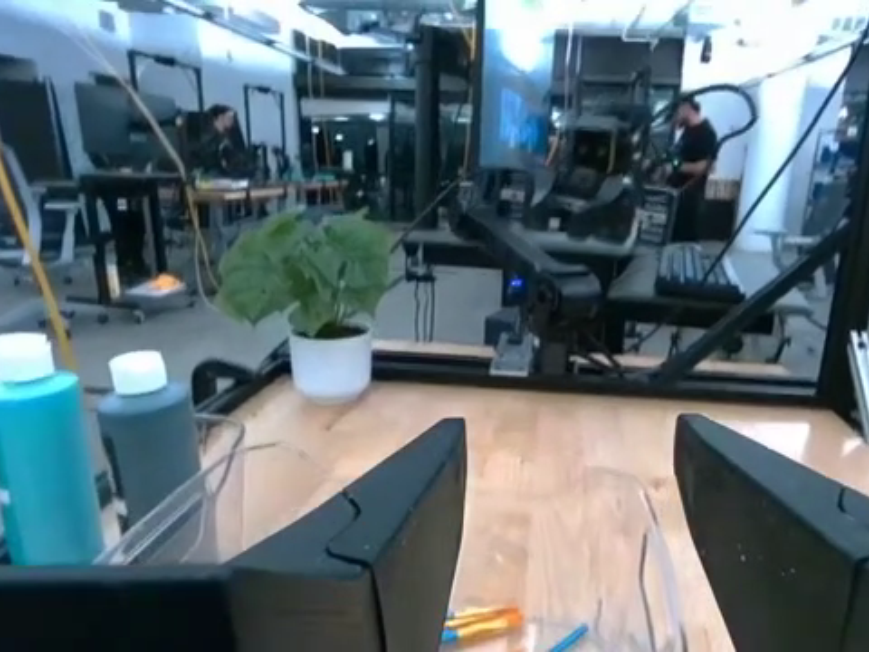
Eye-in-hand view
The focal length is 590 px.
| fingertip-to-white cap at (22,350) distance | 0.39 m |
